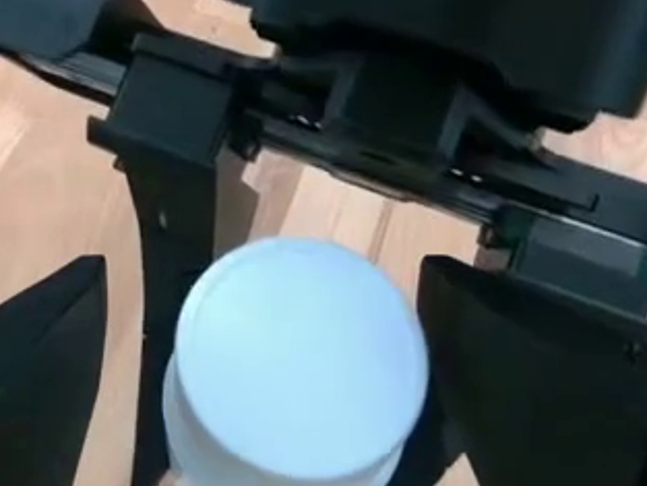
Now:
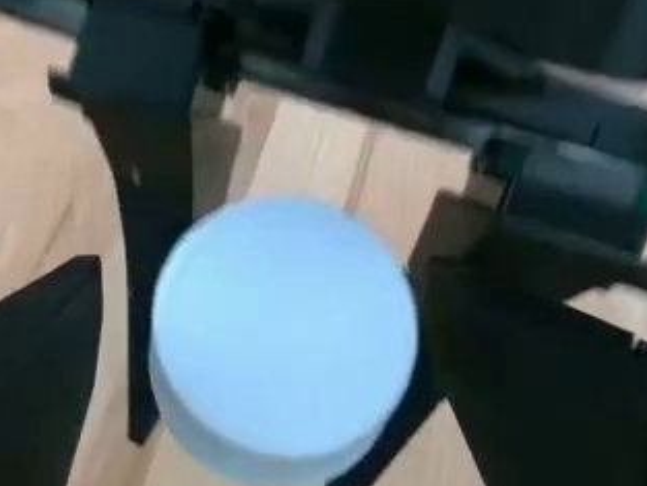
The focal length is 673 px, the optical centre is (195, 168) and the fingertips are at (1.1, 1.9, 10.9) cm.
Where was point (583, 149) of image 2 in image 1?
[585, 225]
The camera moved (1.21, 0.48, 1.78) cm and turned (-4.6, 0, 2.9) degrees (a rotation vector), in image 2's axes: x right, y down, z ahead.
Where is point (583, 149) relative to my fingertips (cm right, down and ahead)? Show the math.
Match in image 1: (585, 225)
Lens distortion: small
With the camera's turn undone = (585, 225) rotated by (4.6, 0, -2.9) degrees = (585, 151)
Shift in x = 585 - 583 = 2 px, too small to triangulate
Estimated depth ~ 11.3 cm
Right of the camera = (x - centre x) * depth / focal length = (583 - 195) * 11.3 / 673 = 6.5 cm
Down from the camera = (y - centre y) * depth / focal length = (149 - 168) * 11.3 / 673 = -0.3 cm
From the fingertips = (right, down, depth) - fingertips = (6.5, -0.3, 11.3) - (1.1, 1.9, 10.9) = (5.4, -2.2, 0.4) cm
Is that point where the fingertips would close? no
